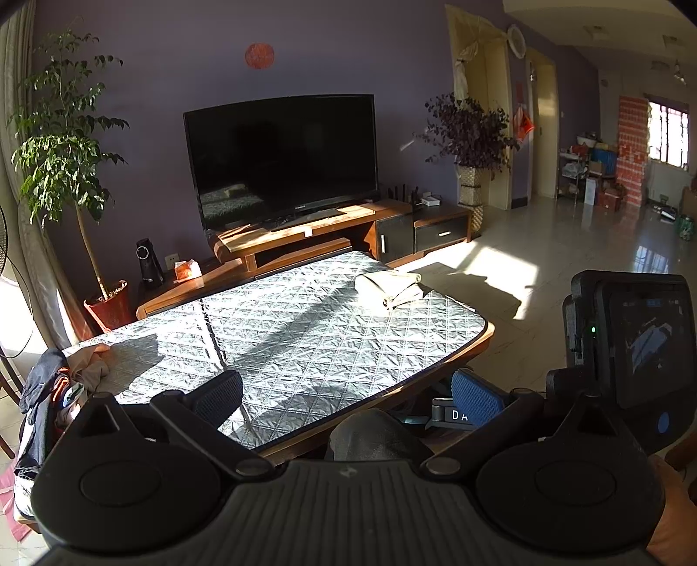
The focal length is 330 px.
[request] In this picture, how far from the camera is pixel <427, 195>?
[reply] Pixel <427, 195> appears at a camera distance of 245.7 cm.
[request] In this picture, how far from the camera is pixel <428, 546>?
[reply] Pixel <428, 546> appears at a camera distance of 3.8 cm.
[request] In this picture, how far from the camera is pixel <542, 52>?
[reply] Pixel <542, 52> appears at a camera distance of 257.4 cm.
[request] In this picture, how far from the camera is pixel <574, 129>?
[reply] Pixel <574, 129> appears at a camera distance of 340.9 cm.
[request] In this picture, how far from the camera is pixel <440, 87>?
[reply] Pixel <440, 87> appears at a camera distance of 211.7 cm.
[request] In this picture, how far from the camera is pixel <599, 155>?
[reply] Pixel <599, 155> appears at a camera distance of 337.8 cm.
